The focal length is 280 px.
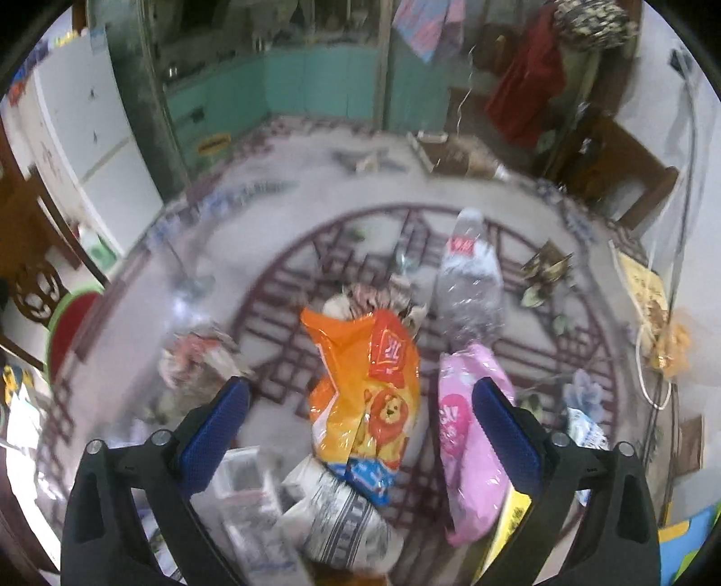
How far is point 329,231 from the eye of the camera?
314 millimetres

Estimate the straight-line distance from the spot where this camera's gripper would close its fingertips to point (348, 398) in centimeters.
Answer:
3.5

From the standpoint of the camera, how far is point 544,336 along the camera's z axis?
9.89 inches

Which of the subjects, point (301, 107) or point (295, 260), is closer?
point (295, 260)

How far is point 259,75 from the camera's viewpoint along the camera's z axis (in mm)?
1773

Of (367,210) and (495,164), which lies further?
(495,164)

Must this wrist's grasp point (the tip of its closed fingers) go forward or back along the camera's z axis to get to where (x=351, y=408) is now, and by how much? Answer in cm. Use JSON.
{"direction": "forward", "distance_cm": 2.7}

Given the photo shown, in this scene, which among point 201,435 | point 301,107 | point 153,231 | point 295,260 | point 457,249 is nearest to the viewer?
point 201,435

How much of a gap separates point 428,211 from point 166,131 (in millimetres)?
1677

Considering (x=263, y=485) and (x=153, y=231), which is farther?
(x=153, y=231)

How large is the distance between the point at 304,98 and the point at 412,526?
2.851 metres

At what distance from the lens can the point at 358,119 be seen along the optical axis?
211.9 cm

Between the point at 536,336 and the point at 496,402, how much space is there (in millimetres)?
210

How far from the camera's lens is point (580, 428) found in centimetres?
18.1

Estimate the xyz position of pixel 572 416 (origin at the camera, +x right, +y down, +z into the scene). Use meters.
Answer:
(0.201, 0.107, 0.190)

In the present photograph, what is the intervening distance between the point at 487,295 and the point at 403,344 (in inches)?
3.34

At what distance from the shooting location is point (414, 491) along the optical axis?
17.7 cm

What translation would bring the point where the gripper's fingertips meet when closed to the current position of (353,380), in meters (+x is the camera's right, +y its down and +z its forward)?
(-0.006, 0.009, 0.030)

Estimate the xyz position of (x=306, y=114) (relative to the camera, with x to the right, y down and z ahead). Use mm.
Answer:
(-526, -1821, 2174)

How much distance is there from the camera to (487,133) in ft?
2.486

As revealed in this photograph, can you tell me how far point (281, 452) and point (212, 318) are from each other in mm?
146

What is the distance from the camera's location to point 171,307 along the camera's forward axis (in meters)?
0.252

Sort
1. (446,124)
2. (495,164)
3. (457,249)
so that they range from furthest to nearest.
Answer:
(446,124)
(495,164)
(457,249)

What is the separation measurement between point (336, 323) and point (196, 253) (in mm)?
237

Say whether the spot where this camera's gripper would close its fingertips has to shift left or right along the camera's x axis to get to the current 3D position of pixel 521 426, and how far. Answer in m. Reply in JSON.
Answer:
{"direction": "right", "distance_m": 0.051}

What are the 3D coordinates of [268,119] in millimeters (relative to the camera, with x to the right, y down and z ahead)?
(-919, -1823, 2182)

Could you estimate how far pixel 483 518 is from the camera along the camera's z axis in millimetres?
129
